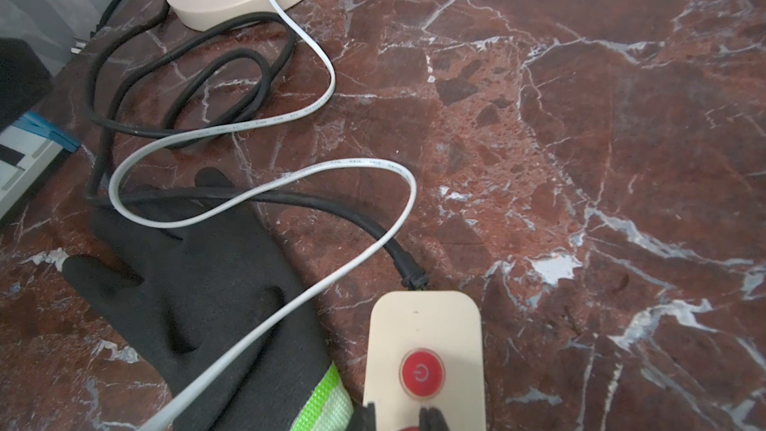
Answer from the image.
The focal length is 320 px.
<question>What camera-frame translation would place the black glove at (218, 276) exactly where the red button at (422, 366) is (left/right, up/down, forward/back)? Use cm. No need to be exact. Positive means right and down and forward.</question>
<answer>(11, 2, -6)</answer>
<question>Is the red button wider than 4 cm in width? Yes or no?</question>
<answer>No</answer>
